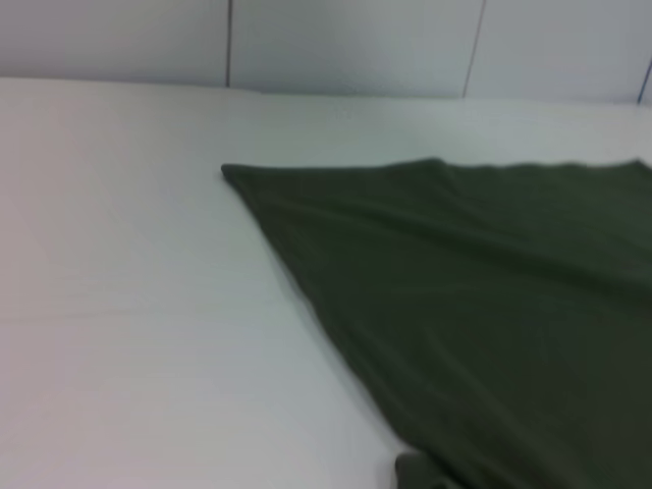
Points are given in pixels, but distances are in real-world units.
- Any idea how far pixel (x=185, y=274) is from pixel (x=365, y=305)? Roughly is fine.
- 12 centimetres.
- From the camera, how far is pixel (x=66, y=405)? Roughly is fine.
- 30 centimetres.
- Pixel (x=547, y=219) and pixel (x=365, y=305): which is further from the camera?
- Pixel (x=547, y=219).
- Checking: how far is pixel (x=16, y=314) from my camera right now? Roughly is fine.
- 36 centimetres.
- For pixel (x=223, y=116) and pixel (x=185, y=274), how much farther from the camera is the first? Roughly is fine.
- 36 centimetres.
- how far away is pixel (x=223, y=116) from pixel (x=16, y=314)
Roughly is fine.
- 47 centimetres.
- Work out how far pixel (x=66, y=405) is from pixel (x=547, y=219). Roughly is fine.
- 45 centimetres.
